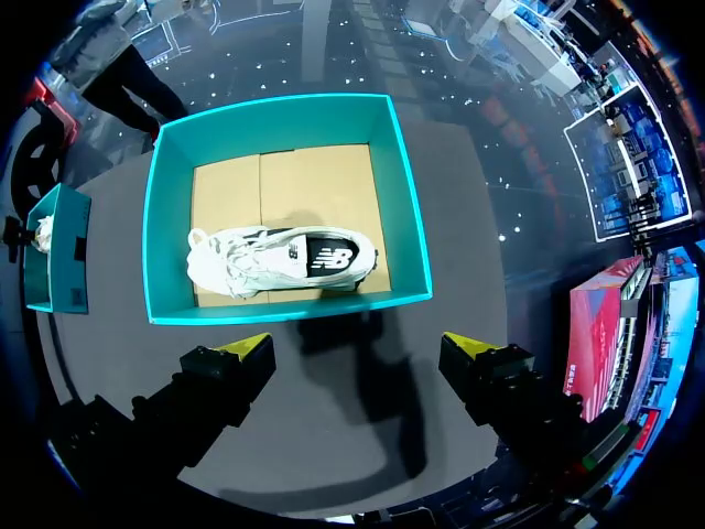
Tell me the distance from the camera to point (241, 333).
=> About 34.9 cm.
Which has the larger distance to the camera, point (378, 56) or point (300, 419)?
=> Point (378, 56).
Say the depth of point (176, 217).
=> About 30.2 cm.
Is point (179, 266) set back farther from the camera than point (339, 197)?
=> Nope.
Say the depth of point (216, 247).
=> About 29.6 cm.
how far point (241, 333) from point (378, 56)
=> About 76.5 cm.
